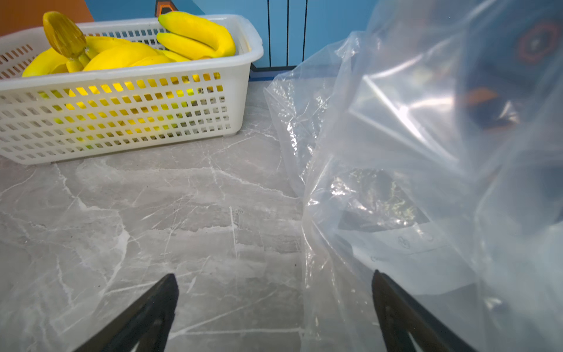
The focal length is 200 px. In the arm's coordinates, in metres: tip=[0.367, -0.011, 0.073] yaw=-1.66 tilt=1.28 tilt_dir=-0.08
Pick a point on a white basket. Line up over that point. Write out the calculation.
White basket: pixel (133, 108)
Going straight down, the gripper lands at: (278, 319)
Error right in the picture ≈ -0.156 m
Error up in the picture ≈ 0.164 m
Picture right, in the arm's axes = (cos(yaw), sin(yaw)) = (cos(-1.66), sin(-1.66)) = (-0.089, -0.996)
Picture up, in the arm's axes = (-sin(yaw), cos(yaw)) = (0.996, -0.089)
Move = error right * picture right + error up * picture up = -0.156 * (-0.089, -0.996) + 0.164 * (0.996, -0.089) = (0.177, 0.141) m
New position = tip + move = (0.367, -0.011) + (0.177, 0.141) = (0.544, 0.130) m
Length of the move = sqrt(0.177^2 + 0.141^2) = 0.226 m
Lined up before moving (within 0.02 m)? 0.226 >= 0.02, so no
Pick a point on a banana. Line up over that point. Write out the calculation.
Banana: pixel (182, 23)
Going straight down, the gripper lands at: (278, 319)
Error right in the picture ≈ -0.159 m
Error up in the picture ≈ 0.365 m
Picture right, in the arm's axes = (cos(yaw), sin(yaw)) = (cos(-1.66), sin(-1.66)) = (-0.089, -0.996)
Picture up, in the arm's axes = (-sin(yaw), cos(yaw)) = (0.996, -0.089)
Move = error right * picture right + error up * picture up = -0.159 * (-0.089, -0.996) + 0.365 * (0.996, -0.089) = (0.378, 0.126) m
New position = tip + move = (0.367, -0.011) + (0.378, 0.126) = (0.745, 0.115) m
Length of the move = sqrt(0.378^2 + 0.126^2) = 0.398 m
Lined up before moving (within 0.02 m)? 0.398 >= 0.02, so no
